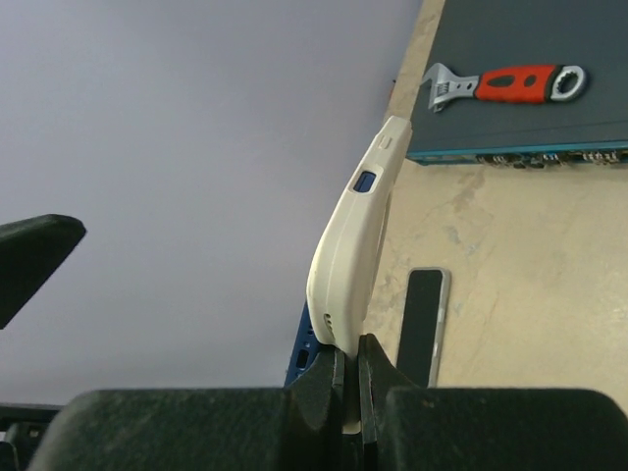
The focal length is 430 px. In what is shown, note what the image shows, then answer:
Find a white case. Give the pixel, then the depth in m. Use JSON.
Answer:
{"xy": [357, 255], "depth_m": 0.111}

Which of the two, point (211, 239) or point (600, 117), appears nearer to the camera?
point (600, 117)

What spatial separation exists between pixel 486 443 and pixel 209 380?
2.709 ft

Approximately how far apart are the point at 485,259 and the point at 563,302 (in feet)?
0.361

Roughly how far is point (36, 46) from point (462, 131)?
57.1cm

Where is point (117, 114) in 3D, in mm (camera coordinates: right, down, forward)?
(-286, -177, 656)

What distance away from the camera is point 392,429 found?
4.0 cm

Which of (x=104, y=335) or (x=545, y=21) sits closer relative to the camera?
(x=545, y=21)

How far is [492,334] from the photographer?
16.71 inches

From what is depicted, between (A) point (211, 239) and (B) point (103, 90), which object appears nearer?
(B) point (103, 90)

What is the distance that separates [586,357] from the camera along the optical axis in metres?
0.328

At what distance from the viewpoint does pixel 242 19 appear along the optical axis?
682 millimetres

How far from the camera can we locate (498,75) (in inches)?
16.82

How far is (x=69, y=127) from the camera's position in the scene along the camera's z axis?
0.641m

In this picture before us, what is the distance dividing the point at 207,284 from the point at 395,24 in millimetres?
572

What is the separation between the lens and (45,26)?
608 mm

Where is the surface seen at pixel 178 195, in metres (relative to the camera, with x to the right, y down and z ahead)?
(-0.215, -0.063, 0.708)

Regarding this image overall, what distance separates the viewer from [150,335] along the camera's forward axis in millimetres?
739
